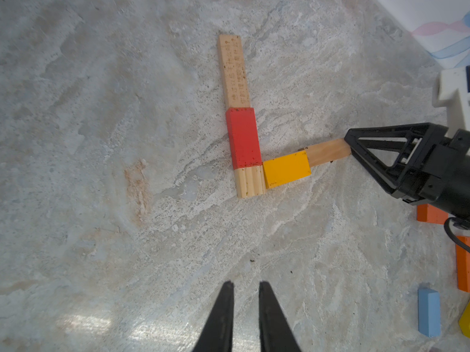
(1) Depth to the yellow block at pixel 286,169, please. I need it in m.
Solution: 0.231 m.
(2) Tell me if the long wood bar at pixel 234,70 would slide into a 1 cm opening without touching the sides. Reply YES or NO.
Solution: NO.
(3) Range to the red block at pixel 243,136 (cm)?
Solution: 21.3 cm.
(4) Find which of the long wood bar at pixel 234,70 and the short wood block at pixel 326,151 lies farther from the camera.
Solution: The short wood block.
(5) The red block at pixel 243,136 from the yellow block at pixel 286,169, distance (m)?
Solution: 0.061 m.
